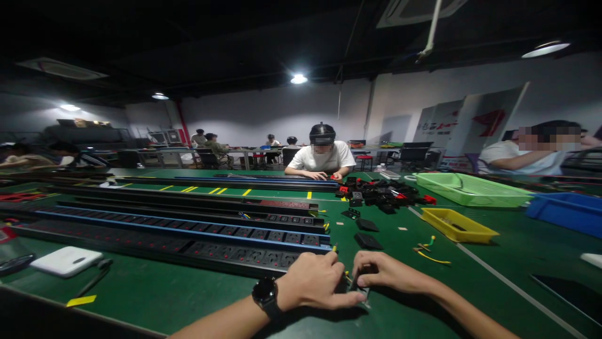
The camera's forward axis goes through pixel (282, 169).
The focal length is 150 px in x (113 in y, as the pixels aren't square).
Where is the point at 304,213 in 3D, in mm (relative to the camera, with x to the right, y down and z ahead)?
(85, 228, 572)

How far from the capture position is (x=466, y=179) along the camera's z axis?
0.89 meters

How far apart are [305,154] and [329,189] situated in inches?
21.35

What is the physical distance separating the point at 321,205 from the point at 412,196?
1.512 ft

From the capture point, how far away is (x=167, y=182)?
1150mm

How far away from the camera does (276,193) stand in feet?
2.85

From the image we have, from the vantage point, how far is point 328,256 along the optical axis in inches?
12.71

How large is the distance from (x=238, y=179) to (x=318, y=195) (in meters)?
0.58

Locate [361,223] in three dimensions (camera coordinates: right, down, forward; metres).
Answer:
(0.287, 0.259, 0.534)

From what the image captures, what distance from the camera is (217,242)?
42.1 centimetres

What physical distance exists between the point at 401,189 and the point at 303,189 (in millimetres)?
528

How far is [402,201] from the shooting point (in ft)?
2.27

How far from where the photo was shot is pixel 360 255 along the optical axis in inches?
14.30

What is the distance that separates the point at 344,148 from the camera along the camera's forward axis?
118.1cm

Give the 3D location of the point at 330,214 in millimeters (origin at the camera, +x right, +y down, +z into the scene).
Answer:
(202, 249, 621)

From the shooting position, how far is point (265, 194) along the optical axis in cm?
88.4
